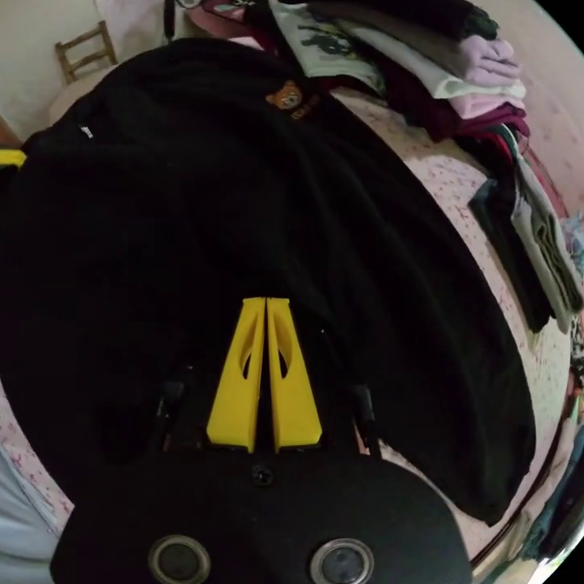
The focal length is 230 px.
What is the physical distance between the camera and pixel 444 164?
310 millimetres

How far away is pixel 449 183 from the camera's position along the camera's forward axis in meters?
0.30

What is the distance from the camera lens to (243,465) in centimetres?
4.4

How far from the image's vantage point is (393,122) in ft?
1.01

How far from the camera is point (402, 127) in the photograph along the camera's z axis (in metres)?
0.31

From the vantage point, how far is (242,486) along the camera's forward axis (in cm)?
3.9

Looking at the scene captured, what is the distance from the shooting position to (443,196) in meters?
0.28

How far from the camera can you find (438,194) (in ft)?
0.91
